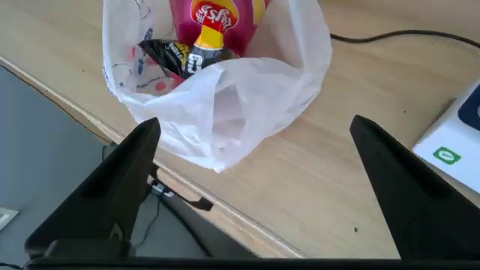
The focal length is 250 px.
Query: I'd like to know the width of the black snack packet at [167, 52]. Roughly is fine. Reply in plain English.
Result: Looks like 3 centimeters.
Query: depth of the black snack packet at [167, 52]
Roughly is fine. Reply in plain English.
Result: Roughly 28 centimeters.
